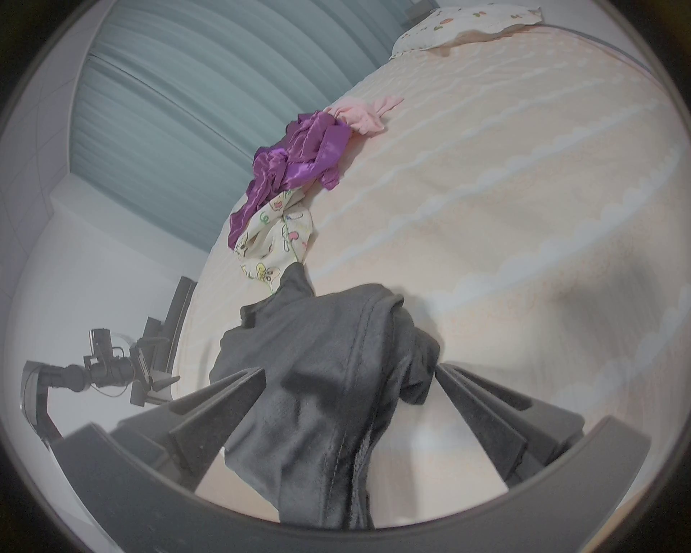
For the surface at 416,281 and the surface at 296,203, whose distance to the camera is larger? Reply in plain English.

Out of the surface at 416,281 and the surface at 296,203, the one further from the camera is the surface at 296,203.

Please report the distance between the lens and the surface at 265,217. Roughly is fine. Reply in plain English.

The photo places the surface at 265,217 at a depth of 25 centimetres.

Tell me the distance between the camera and the surface at 461,189. Roughly is fine. Reply in plain English.

Looking through the camera, the surface at 461,189 is about 13 centimetres away.

camera to the surface at 316,240 distance pls
Roughly is fine. Reply in plain English.

The range from the camera to the surface at 316,240 is 24 centimetres.

Looking at this photo, what's the depth of the surface at 452,179? Roughly is fine. Reply in plain English.

In this image, the depth of the surface at 452,179 is roughly 14 centimetres.

distance camera the surface at 475,323
Roughly is fine. Reply in plain English.

From the lens, the surface at 475,323 is about 9 centimetres away.

